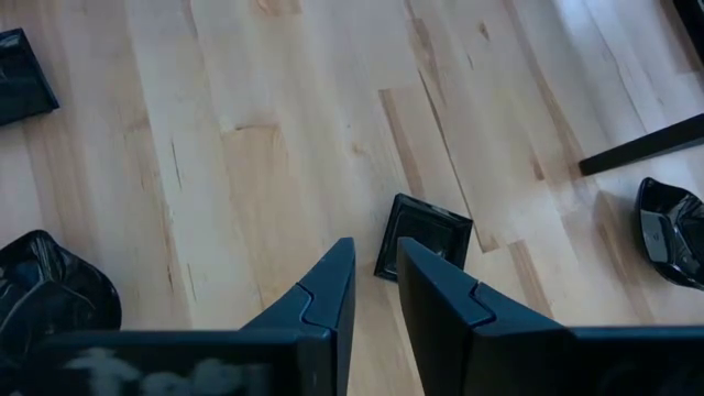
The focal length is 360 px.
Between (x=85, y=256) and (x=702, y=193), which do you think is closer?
(x=85, y=256)

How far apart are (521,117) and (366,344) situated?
0.805 ft

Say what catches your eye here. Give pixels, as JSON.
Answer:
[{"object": "small square black plate", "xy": [424, 239]}]

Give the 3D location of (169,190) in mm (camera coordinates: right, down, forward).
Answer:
(-125, -4, 247)

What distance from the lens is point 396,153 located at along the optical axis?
0.29m

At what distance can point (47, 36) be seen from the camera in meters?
0.25

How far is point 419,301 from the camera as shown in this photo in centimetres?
8.4

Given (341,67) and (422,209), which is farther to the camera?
(341,67)

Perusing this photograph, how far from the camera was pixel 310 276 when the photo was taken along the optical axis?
0.08 m

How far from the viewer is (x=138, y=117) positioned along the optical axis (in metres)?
0.25

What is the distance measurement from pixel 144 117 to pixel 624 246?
417 millimetres

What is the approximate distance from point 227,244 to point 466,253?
18.4 cm

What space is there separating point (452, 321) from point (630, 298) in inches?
13.57

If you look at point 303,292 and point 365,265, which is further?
point 365,265

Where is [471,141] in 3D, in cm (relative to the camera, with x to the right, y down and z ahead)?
(10.6, -4.8, 31.3)

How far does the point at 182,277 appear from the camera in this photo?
237 mm

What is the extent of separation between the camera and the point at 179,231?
0.24m

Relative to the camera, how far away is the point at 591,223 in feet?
1.06
